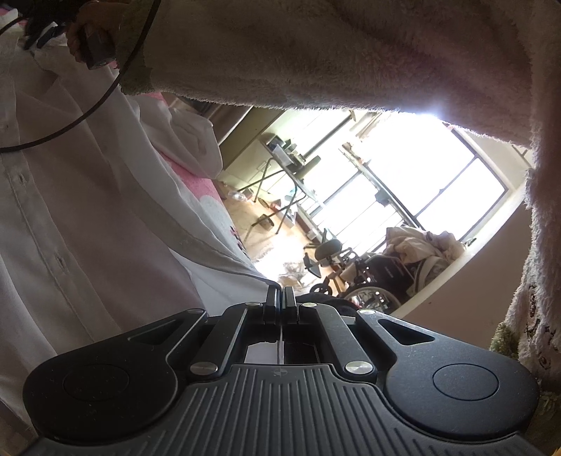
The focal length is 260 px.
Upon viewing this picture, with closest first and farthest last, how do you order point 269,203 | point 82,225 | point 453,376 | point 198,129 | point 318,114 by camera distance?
point 453,376, point 82,225, point 198,129, point 318,114, point 269,203

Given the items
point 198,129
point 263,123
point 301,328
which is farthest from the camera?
point 263,123

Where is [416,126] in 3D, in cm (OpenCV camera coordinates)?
(172.3, -136.6, 286.5)

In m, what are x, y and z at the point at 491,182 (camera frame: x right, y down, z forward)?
(2.580, -0.618, 2.450)

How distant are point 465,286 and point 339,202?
7.853 feet

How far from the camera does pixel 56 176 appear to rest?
0.148 m

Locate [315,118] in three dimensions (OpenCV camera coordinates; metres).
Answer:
(0.295, -0.993, 2.130)

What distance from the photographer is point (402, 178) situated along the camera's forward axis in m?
2.943

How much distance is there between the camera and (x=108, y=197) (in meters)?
0.188

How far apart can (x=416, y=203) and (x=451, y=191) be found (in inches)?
18.99

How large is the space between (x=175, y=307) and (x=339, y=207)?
318.4 centimetres

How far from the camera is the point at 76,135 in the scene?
0.174m

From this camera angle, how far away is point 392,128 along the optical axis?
2983 mm

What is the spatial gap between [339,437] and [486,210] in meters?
3.467

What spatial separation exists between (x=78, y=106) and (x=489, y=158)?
136.31 inches

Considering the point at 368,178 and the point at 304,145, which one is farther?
the point at 368,178

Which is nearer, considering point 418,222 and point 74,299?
point 74,299

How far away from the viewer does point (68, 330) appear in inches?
3.86

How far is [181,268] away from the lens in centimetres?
21.2

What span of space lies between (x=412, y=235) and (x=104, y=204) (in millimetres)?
1559

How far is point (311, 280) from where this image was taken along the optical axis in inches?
88.92

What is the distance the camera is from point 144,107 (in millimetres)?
311
